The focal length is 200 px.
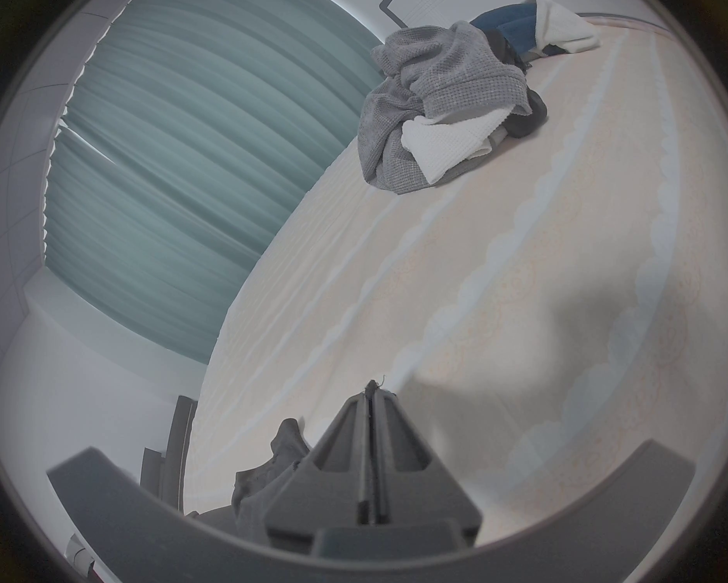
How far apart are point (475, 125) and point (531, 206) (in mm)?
80

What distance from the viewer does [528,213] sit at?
0.097 metres

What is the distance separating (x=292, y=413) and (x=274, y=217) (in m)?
1.421

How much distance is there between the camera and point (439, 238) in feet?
0.473

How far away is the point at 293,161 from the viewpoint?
3.708 feet

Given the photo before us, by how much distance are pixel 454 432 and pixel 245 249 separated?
64.92 inches

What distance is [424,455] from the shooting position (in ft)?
0.167

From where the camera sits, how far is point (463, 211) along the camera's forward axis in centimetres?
13.7

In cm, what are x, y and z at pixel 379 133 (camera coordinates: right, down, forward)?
(1.8, -19.1, 20.6)

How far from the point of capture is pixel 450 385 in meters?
0.091

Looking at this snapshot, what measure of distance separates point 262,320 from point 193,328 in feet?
6.445

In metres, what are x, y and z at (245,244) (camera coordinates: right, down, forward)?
(-0.888, -0.352, 1.353)

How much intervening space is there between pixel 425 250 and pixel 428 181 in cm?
7.5

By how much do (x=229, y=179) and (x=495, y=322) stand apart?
5.138 feet

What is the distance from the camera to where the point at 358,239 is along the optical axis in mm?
240

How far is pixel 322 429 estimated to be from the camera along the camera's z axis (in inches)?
5.36

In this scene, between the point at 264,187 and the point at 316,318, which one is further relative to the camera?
the point at 264,187

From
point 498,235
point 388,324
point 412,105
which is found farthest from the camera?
point 412,105

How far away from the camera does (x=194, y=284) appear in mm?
1408

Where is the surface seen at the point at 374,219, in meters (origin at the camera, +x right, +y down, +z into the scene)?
(0.013, -0.085, 0.233)

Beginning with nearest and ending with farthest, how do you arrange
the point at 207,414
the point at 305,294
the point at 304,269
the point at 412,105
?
1. the point at 412,105
2. the point at 305,294
3. the point at 304,269
4. the point at 207,414

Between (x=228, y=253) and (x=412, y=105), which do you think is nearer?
(x=412, y=105)

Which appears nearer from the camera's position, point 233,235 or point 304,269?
point 304,269
